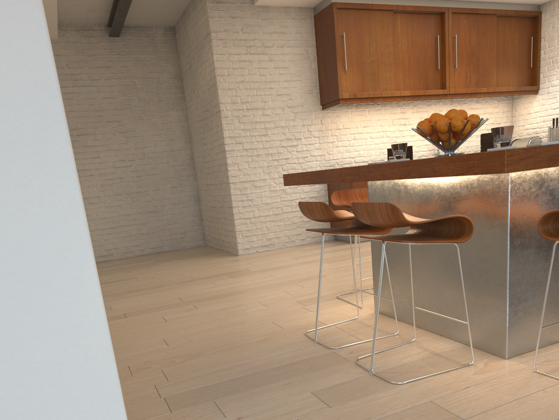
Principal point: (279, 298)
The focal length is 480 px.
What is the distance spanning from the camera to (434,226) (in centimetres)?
217

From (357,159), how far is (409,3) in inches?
74.3

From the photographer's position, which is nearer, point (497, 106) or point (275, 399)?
point (275, 399)

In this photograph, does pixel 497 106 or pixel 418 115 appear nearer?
pixel 418 115

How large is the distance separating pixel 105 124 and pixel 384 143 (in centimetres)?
379

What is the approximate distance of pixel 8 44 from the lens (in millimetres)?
1064

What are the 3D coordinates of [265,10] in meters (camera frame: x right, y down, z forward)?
(-0.17, -3.32, 5.49)

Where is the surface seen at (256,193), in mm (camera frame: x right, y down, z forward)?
(-286, -1292, 5865)

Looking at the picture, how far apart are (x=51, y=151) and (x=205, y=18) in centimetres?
507

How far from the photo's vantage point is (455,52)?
616 cm

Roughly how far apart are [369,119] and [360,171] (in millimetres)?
4539

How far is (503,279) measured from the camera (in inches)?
82.3

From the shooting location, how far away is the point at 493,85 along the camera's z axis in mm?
6521

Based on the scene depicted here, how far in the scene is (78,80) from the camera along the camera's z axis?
621 cm

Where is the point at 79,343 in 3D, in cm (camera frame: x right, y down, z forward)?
(-52, 12, 124)

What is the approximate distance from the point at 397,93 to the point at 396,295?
403 cm

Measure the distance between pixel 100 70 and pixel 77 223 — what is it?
612 cm

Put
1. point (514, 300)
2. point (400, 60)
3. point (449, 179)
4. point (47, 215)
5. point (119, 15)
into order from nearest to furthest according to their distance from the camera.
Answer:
point (47, 215) < point (514, 300) < point (449, 179) < point (119, 15) < point (400, 60)

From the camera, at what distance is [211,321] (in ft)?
10.7

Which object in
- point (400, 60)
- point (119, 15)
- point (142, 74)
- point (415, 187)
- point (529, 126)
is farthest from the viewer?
point (529, 126)

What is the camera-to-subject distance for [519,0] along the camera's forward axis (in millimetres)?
6315

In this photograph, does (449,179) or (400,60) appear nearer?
(449,179)

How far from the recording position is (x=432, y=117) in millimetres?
2417
